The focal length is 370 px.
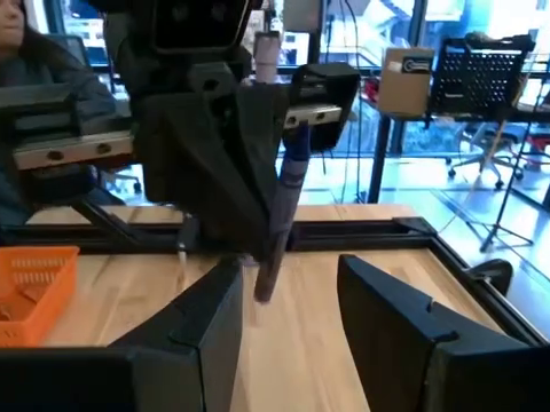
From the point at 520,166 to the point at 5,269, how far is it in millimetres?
4023

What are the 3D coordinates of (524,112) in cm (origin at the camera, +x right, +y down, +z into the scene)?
(142.8, -53.6, 216.3)

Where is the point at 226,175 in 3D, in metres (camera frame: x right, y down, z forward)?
(-0.021, -0.013, 0.157)

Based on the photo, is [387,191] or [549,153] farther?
[549,153]

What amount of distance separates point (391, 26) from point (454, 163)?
56.27 inches

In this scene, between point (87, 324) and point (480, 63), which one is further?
point (480, 63)

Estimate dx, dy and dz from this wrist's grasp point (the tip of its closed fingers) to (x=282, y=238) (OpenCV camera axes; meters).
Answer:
(-0.003, -0.006, 0.039)

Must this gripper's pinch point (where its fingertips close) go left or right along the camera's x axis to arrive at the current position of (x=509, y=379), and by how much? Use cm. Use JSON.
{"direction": "right", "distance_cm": 2.1}

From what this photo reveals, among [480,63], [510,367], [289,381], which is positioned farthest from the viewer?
[480,63]

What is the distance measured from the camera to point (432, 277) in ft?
1.87

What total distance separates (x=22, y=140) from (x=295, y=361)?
353 mm

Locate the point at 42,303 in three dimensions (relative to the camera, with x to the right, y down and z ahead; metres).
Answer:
(-0.263, 0.111, 0.406)

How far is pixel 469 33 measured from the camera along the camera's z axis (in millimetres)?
1968

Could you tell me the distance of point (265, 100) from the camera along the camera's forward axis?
0.581 feet

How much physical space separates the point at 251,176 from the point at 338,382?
1.019 feet

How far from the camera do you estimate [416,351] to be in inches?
2.51

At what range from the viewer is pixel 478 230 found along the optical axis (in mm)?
2654

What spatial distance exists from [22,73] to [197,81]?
128.9cm

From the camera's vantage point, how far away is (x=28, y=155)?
153 mm

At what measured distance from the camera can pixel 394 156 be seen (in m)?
3.90

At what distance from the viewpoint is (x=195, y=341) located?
0.06 metres

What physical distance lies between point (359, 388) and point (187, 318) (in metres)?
0.38

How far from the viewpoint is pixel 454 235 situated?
259.0 cm

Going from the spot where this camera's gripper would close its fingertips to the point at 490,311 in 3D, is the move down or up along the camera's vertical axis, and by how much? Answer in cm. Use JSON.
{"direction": "down", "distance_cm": 12.2}

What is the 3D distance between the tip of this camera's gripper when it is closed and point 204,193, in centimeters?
7.9

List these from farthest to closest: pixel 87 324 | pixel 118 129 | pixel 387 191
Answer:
pixel 387 191 > pixel 87 324 > pixel 118 129
